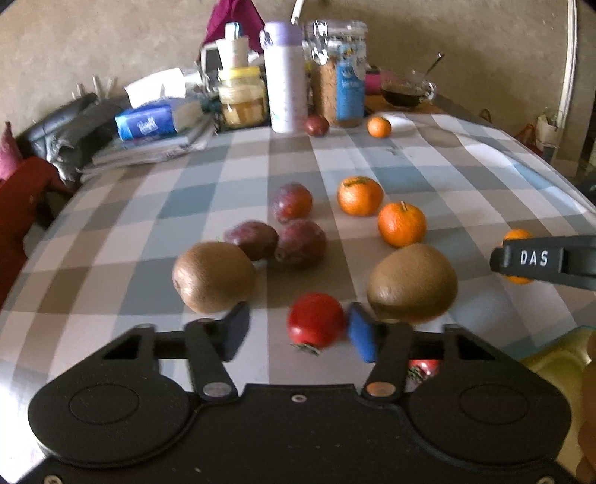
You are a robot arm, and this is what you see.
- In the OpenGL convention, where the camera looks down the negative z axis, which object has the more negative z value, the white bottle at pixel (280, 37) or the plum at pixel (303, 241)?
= the white bottle
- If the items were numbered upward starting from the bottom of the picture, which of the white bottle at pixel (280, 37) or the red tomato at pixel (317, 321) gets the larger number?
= the white bottle
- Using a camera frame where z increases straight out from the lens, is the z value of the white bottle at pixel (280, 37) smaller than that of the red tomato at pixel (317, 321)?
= no
